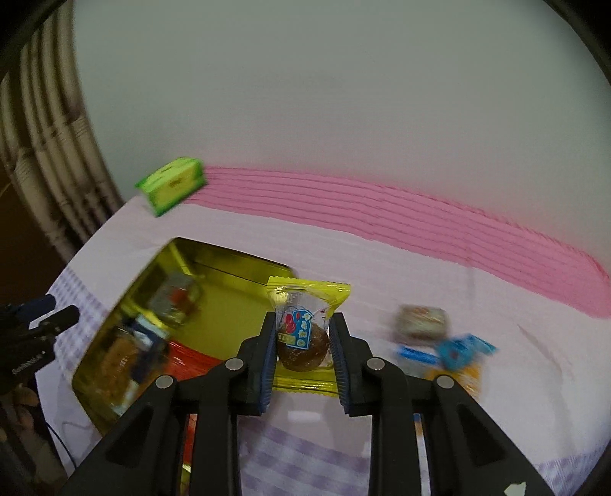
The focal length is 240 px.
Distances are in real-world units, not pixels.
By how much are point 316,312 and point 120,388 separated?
0.730ft

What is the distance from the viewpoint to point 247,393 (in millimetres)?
66

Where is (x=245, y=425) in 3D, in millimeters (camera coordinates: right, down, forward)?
(-51, 145, 163)

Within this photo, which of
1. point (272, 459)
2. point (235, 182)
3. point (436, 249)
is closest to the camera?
point (272, 459)

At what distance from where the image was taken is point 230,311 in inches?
9.69

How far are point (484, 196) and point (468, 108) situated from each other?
0.510 feet

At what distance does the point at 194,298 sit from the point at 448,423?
274mm

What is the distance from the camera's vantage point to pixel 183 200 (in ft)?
1.406

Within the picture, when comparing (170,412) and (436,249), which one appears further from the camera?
(436,249)

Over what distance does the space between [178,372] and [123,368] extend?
0.222 ft

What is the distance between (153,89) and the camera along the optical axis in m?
0.398

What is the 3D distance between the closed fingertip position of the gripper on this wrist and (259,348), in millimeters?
47

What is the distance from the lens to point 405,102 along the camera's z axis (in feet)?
0.905

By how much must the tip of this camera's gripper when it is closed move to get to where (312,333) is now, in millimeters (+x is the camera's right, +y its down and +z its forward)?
(3, -3, -25)

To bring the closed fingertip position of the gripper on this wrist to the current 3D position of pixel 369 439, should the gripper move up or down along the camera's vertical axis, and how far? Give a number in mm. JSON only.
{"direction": "down", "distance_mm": 114}

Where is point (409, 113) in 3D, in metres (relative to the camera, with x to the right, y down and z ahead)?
(0.163, -0.225, 0.286)

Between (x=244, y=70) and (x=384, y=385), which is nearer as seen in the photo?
(x=384, y=385)

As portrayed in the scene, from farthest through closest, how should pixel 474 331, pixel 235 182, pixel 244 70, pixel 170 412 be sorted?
pixel 235 182 → pixel 244 70 → pixel 474 331 → pixel 170 412

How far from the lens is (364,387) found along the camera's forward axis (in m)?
0.068

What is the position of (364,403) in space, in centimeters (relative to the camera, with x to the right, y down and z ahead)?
(1.9, 4.5, 6.2)

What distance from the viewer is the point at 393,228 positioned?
0.319 metres

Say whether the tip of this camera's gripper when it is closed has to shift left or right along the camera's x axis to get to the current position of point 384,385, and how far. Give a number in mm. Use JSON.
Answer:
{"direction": "right", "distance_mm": 25}

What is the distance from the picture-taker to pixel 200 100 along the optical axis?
395 mm

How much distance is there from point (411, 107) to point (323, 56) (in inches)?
6.29

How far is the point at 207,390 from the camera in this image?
0.201ft

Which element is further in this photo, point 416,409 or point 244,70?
point 244,70

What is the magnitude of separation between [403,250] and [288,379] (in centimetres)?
24.1
